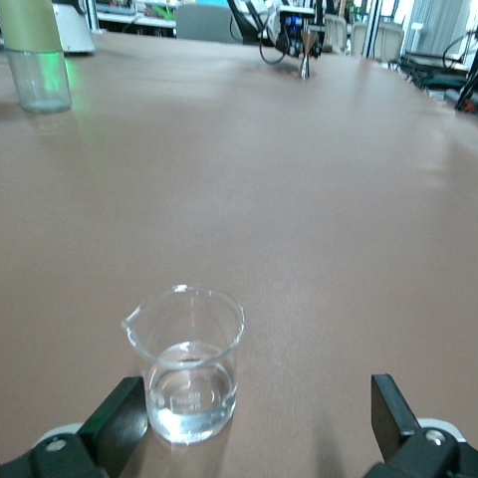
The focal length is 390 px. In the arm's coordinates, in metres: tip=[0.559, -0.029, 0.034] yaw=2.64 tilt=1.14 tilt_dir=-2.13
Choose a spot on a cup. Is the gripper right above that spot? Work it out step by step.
Cup: at (184, 333)
Going straight down, the gripper lands at: (253, 436)
Error right in the image ~ -0.045 m
Error up in the image ~ 0.063 m
Image right, in the arm's axes = (cos(yaw), sin(yaw)) = (cos(2.64), sin(2.64)) = (-0.877, 0.481)
Image up, in the arm's axes = (-sin(yaw), cos(yaw)) = (-0.481, -0.877)
Move = error right * image right + error up * image up = -0.045 * (-0.877, 0.481) + 0.063 * (-0.481, -0.877) = (0.009, -0.077) m
Goal = tip + move = (0.559, -0.029) + (0.009, -0.077) = (0.568, -0.106) m
Distance to move = sqrt(0.009**2 + (-0.077)**2) = 0.078 m
Lined up (within 0.02 m)? 0.078 >= 0.02, so no
